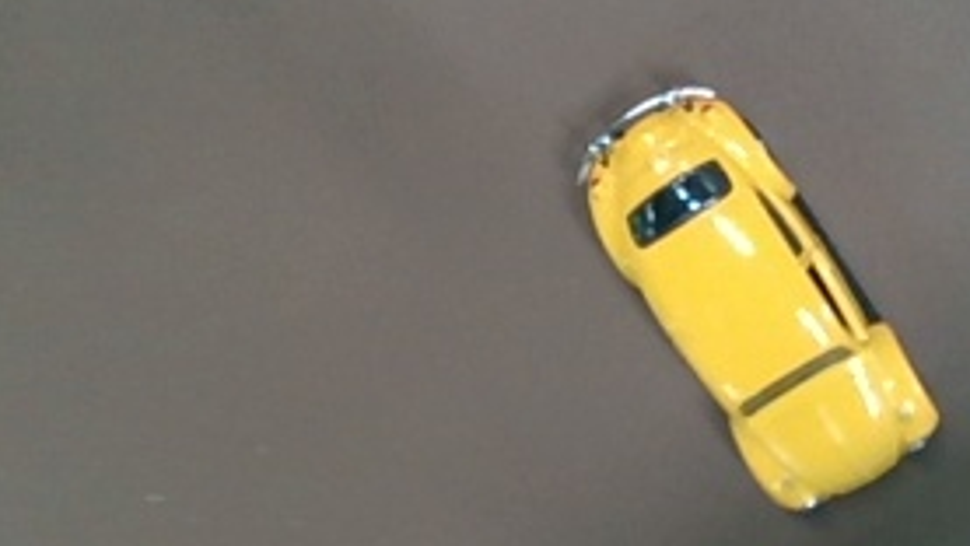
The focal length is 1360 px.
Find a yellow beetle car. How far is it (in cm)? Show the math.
Location: (702, 218)
Opposite edges: (631, 109), (872, 479)
Apparent size = √((872 - 631)² + (479 - 109)²) = 442 px
Actual size ≈ 10.9 cm
Depth = focal length × actual size / apparent size = 1360 × 10.9 / 442 = 33.5 cm
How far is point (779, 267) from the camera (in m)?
0.316
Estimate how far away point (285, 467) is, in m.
0.374
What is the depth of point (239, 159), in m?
0.358
